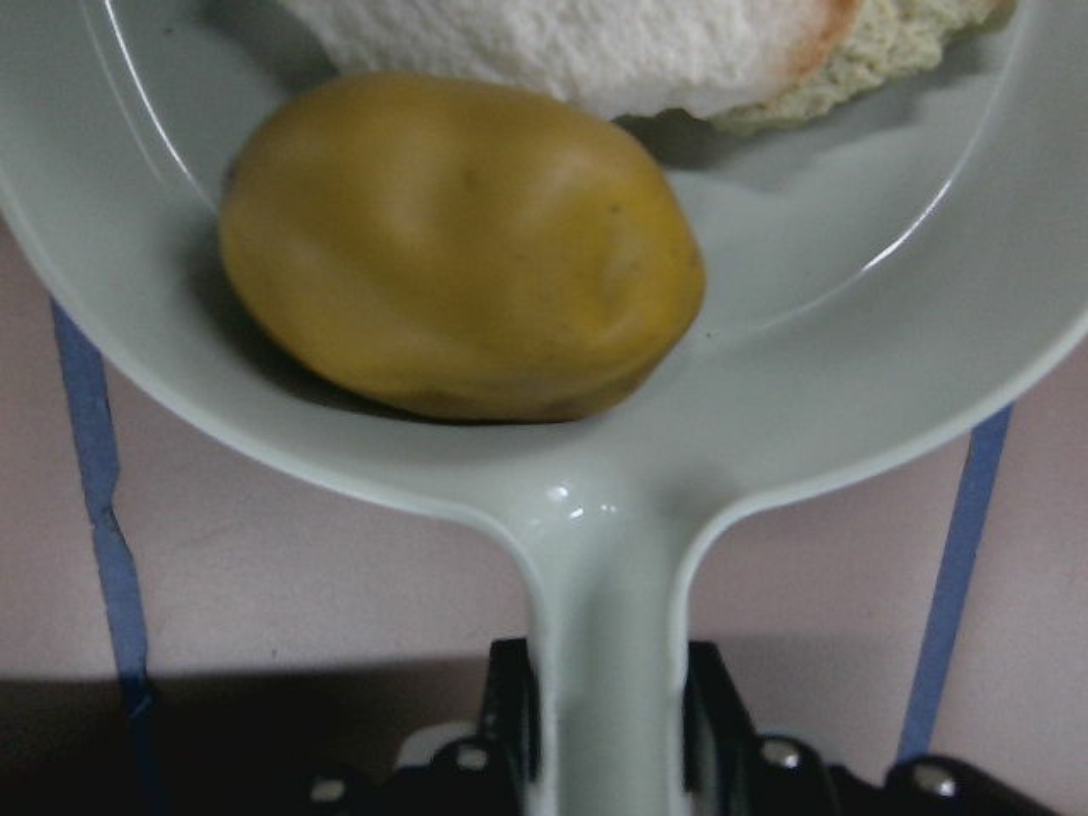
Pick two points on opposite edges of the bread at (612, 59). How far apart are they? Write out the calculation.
True size ≈ 9.2 cm
Edge pixels: (332, 59), (825, 59)
Apparent size = 825 − 332 = 493 px
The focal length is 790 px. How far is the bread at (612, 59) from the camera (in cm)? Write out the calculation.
Depth = focal length × true size ÷ apparent size = 790 × 9.2 ÷ 493 = 14.7 cm
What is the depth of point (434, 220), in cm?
12.7
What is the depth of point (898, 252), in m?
0.180
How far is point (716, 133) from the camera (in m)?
0.177
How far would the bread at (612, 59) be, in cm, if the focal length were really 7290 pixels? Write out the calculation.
Depth = focal length × true size ÷ apparent size = 7290 × 9.2 ÷ 493 = 136.0 cm
